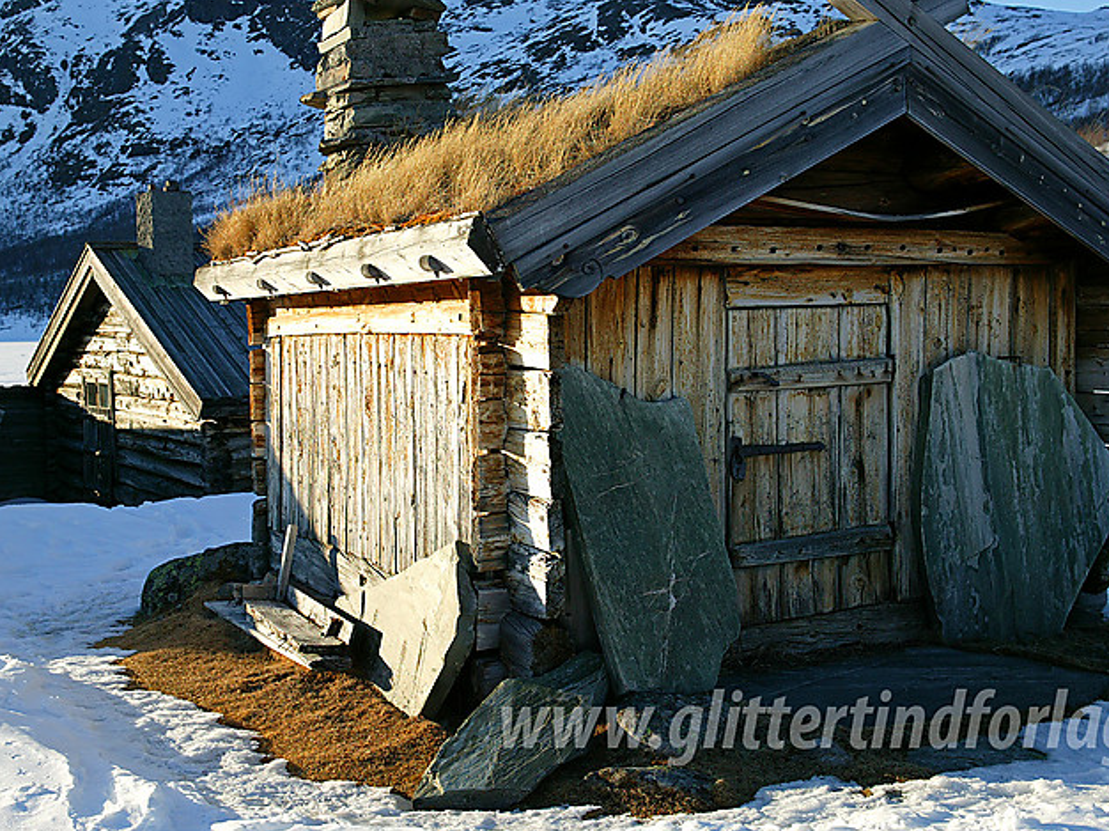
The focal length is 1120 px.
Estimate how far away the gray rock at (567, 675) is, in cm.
516.8
